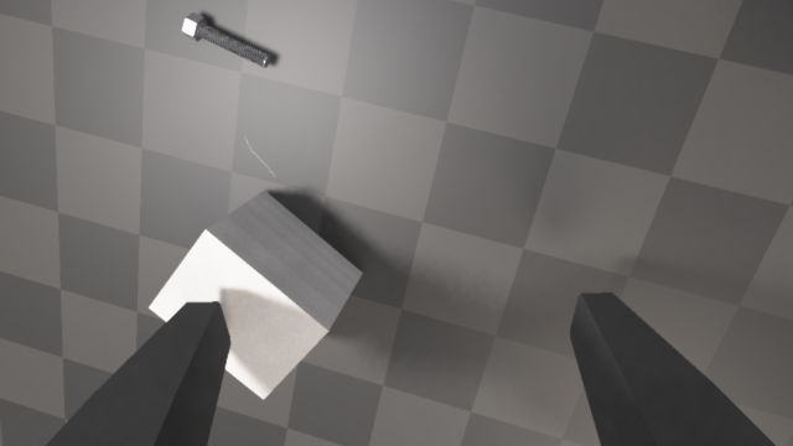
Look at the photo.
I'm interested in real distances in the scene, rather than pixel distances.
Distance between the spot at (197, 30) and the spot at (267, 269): 5.3 centimetres
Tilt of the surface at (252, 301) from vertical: 90°
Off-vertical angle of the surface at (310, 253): 0°
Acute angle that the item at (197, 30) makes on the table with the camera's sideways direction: 24°
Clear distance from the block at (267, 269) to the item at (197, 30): 2.8 centimetres
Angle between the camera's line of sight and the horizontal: 67°
